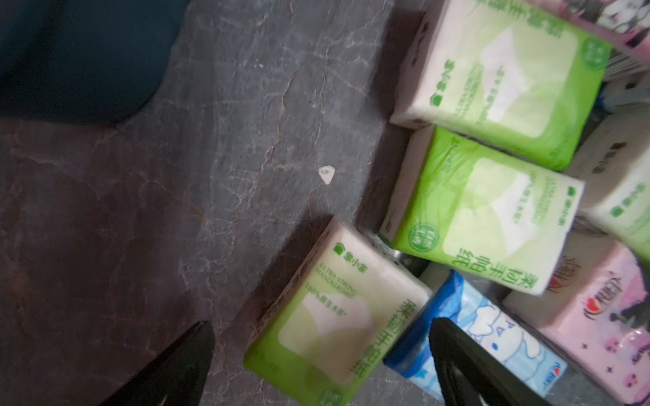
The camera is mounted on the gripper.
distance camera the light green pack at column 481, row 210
0.095 metres
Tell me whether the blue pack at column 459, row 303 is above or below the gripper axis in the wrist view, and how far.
up: 0.004 metres
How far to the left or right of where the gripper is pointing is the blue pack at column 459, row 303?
right: 0.061 metres
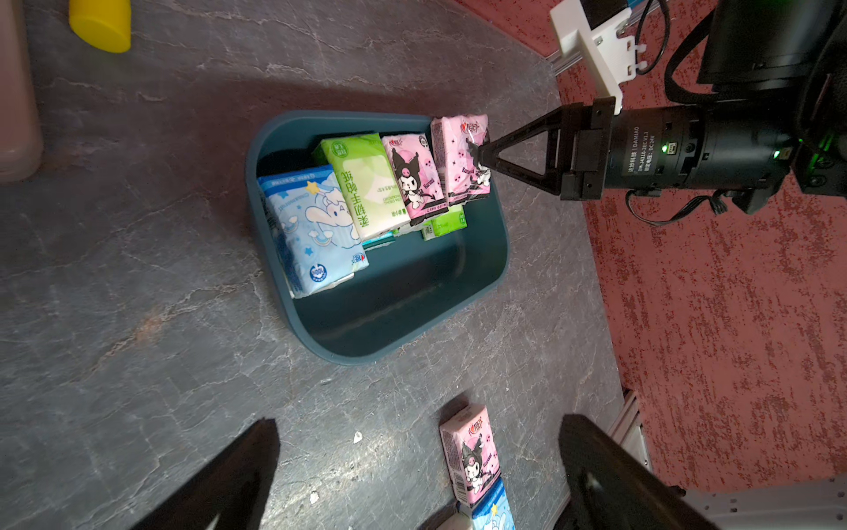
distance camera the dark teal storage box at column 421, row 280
0.323 metres
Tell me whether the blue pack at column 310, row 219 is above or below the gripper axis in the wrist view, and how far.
up: 0.025 metres
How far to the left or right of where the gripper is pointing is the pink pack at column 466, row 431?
right: 0.046 metres
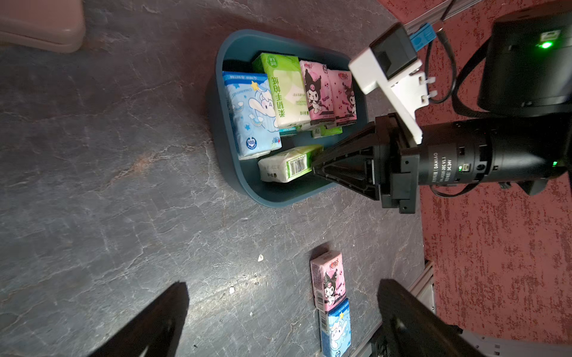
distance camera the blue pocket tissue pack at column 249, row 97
0.190 metres
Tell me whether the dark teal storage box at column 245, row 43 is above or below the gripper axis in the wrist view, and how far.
up: 0.109 metres
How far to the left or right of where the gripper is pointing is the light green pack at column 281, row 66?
left: 0.003 metres
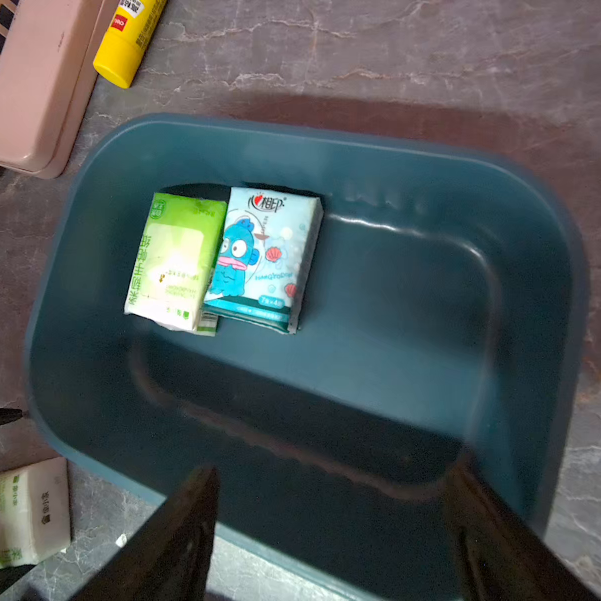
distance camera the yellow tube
0.251 metres
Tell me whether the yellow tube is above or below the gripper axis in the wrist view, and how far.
up: 0.136 metres
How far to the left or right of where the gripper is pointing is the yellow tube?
left: 0.151 metres
